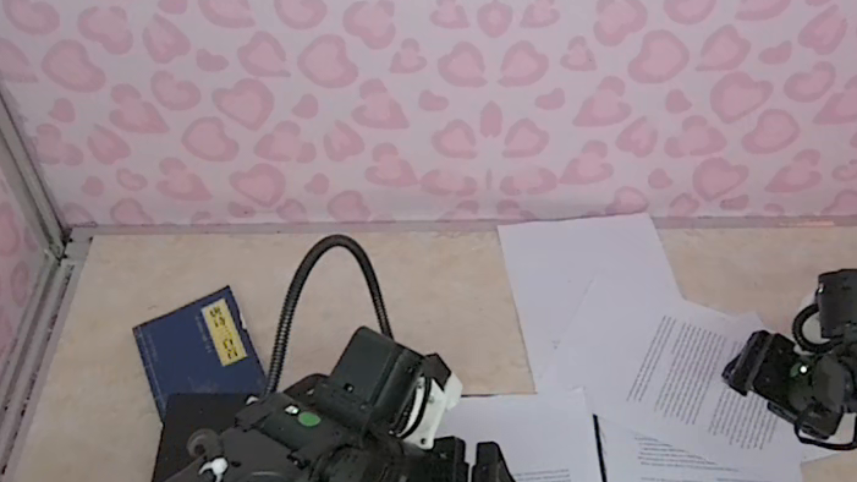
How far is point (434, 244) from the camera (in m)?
1.220
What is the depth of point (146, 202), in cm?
123.8
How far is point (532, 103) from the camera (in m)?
1.122
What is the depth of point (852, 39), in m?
1.061
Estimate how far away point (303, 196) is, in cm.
123.5
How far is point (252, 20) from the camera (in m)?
1.035
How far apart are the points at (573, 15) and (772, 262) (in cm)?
42.5
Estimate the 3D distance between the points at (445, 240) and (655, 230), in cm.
28.3
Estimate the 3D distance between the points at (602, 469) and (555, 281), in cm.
27.7
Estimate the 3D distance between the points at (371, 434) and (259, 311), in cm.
47.8
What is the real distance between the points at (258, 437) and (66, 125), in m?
0.713
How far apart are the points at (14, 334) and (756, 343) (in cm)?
91.3
